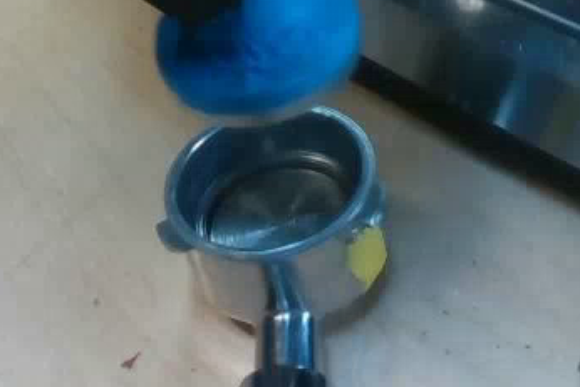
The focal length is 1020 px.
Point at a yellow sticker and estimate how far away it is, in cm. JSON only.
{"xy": [367, 252], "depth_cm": 27.2}
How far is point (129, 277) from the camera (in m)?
0.312
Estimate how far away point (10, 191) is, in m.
0.343
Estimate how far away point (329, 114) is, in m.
0.297
